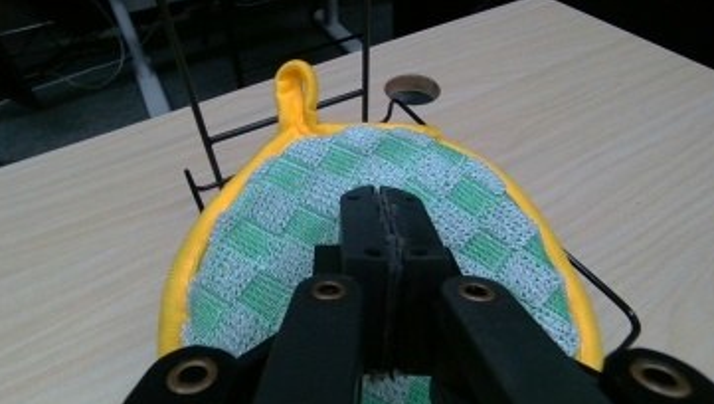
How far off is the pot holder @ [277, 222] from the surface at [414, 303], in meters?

0.067

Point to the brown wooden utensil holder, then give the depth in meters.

No brown wooden utensil holder visible.

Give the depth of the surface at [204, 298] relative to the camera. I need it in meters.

0.120

